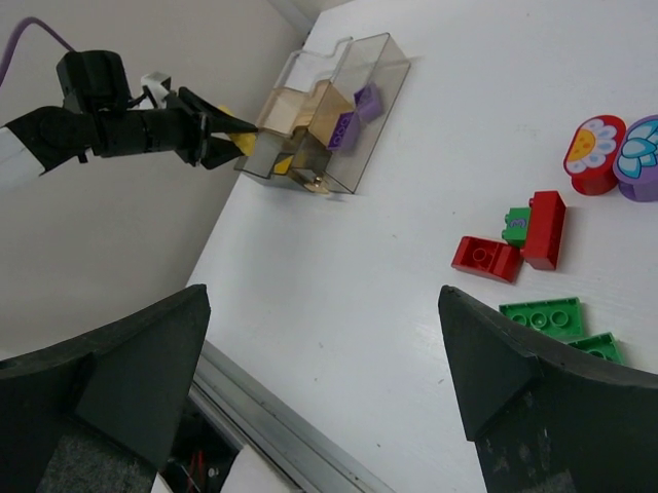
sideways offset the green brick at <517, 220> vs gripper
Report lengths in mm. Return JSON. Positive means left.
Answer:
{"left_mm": -166}
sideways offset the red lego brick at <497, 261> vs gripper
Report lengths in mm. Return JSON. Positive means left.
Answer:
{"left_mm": -151}
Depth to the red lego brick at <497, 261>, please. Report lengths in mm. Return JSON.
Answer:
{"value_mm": 370}
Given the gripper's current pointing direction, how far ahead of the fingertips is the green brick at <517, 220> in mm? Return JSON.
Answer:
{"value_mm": 168}
